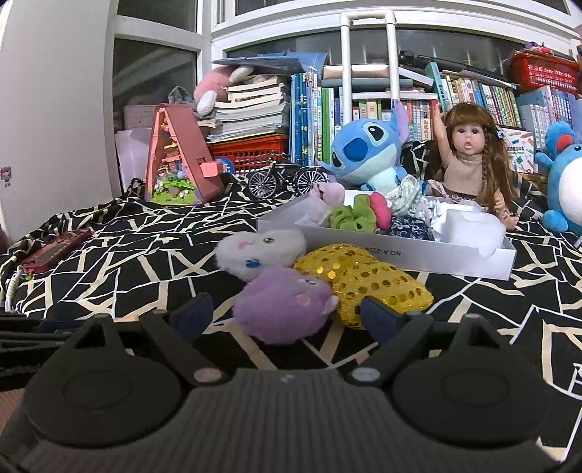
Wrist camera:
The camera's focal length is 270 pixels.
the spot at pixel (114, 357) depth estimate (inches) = 2.1
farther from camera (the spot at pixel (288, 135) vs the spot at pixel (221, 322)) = spot at pixel (288, 135)
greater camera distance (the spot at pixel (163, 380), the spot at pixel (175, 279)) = spot at pixel (175, 279)
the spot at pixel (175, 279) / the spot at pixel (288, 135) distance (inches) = 18.5
